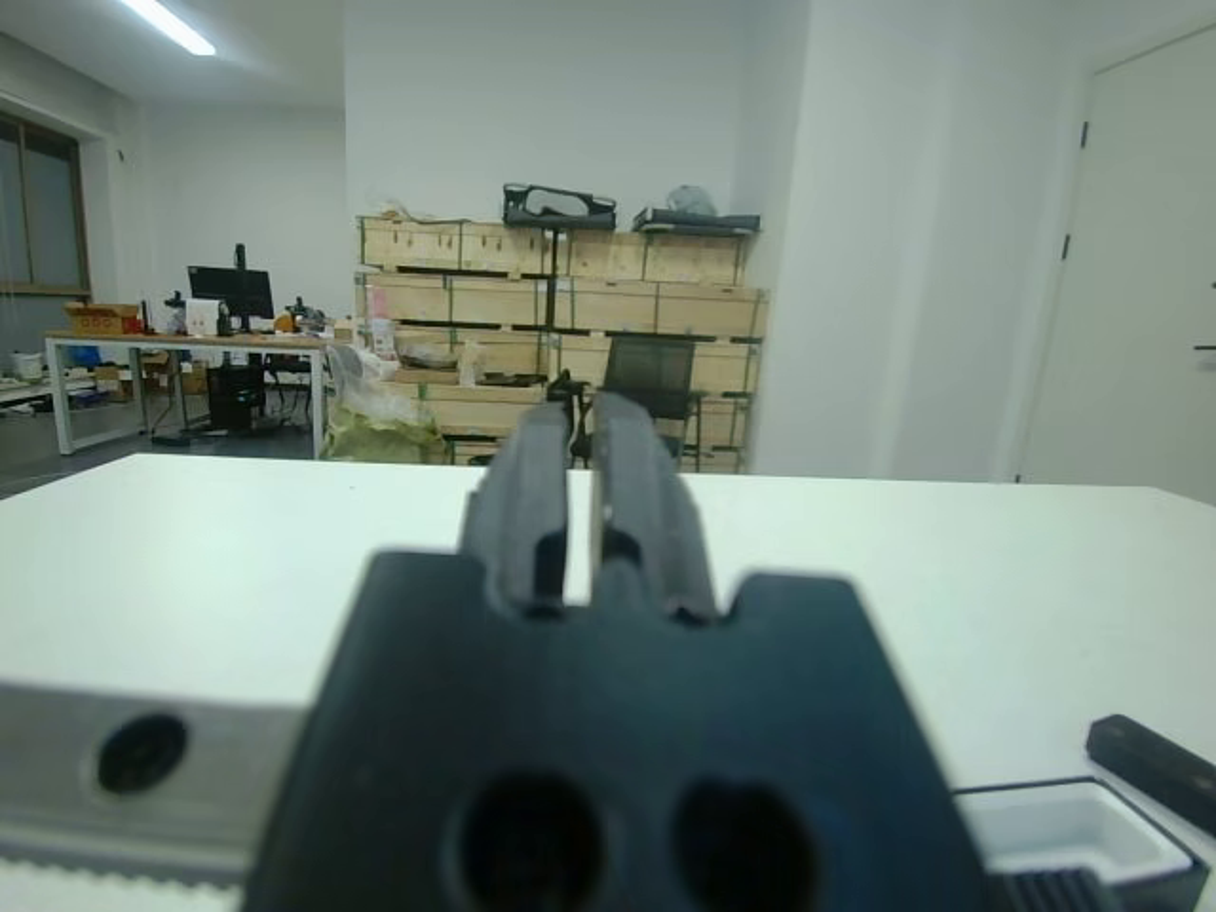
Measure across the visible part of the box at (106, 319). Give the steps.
Actual span ≈ 40.2 cm
Endpoints: (71, 319), (139, 319)
Span in the image = 139 - 71 = 68 px
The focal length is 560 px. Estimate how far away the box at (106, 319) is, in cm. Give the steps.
Distance from the camera = focal length · actual span / span in the image = 560 · 40.2 / 68 = 331.1 cm
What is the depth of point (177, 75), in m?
3.858
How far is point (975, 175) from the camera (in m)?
2.371
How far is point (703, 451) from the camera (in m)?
2.947
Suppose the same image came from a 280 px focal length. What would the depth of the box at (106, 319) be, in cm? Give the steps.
Distance from the camera = focal length · actual span / span in the image = 280 · 40.2 / 68 = 165.5 cm
